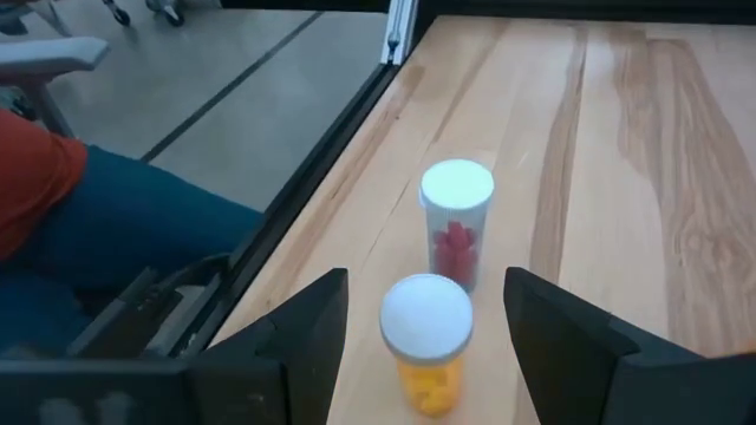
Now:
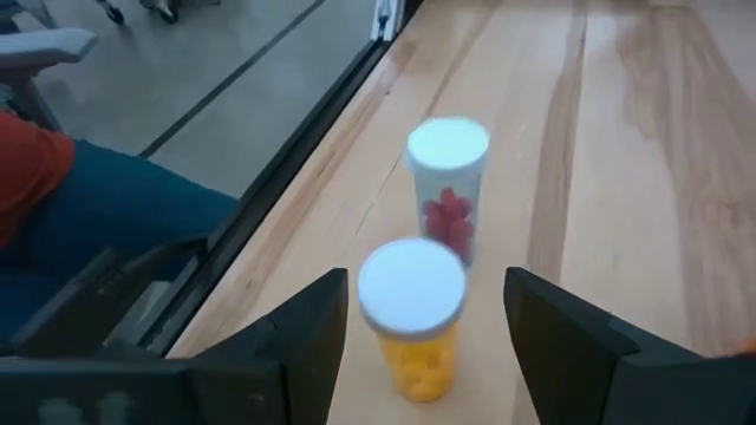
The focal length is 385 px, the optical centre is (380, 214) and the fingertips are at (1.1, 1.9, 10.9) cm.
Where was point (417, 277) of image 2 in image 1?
[432, 310]
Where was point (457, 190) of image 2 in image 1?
[464, 223]
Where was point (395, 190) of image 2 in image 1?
[405, 214]
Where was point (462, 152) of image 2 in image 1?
[470, 194]
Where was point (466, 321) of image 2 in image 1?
[471, 348]
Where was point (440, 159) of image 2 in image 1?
[449, 200]
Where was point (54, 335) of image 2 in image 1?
[103, 349]
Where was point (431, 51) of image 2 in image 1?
[438, 77]
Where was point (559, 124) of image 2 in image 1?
[557, 155]
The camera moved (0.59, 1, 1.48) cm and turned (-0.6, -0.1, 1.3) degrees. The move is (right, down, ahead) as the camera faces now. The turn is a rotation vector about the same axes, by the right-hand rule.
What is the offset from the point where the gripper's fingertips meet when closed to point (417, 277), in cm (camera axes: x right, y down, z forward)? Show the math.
Same point in image 1: (432, 310)
Lens distortion: small
Without the rotation = (432, 310) rotated by (0.6, 0.1, -1.3) degrees = (435, 305)
Shift in y = 305 - 277 = 28 px
Pixels from centre = 305 - 214 = 91 px
Depth = (focal length * move down - pixels from centre * move ahead) / shift = (385 * 1 - 91 * 1.48) / 28 = (385 - 134.68) / 28 = 250.32 / 28 = 8.9 cm
Right of the camera = (x - centre x) * depth / focal length = (417 - 380) * 8.9 / 385 = 0.9 cm
Down from the camera = (y - centre y) * depth / focal length = (277 - 214) * 8.9 / 385 = 1.5 cm
From the fingertips = (right, down, depth) - fingertips = (0.9, 1.5, 8.9) - (1.1, 1.9, 10.9) = (-0.2, -0.4, -2.0) cm
Would the fingertips close on that exact spot? maybe
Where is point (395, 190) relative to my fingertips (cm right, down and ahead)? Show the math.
Same point in image 1: (405, 214)
Lens distortion: small
Without the rotation = (405, 214) rotated by (0.6, 0.1, -1.3) degrees = (406, 209)
Shift in y = 209 - 190 = 19 px
Pixels from centre = 209 - 214 = -5 px
Depth = (focal length * move down - pixels from centre * move ahead) / shift = (385 * 1 - (-5) * 1.48) / 19 = (385 - (-7.4)) / 19 = 392.4 / 19 = 20.7 cm
Right of the camera = (x - centre x) * depth / focal length = (395 - 380) * 20.7 / 385 = 0.8 cm
Down from the camera = (y - centre y) * depth / focal length = (190 - 214) * 20.7 / 385 = -1.3 cm
From the fingertips = (right, down, depth) - fingertips = (0.8, -1.3, 20.7) - (1.1, 1.9, 10.9) = (-0.3, -3.2, 9.8) cm
Would the fingertips close on that exact spot? no
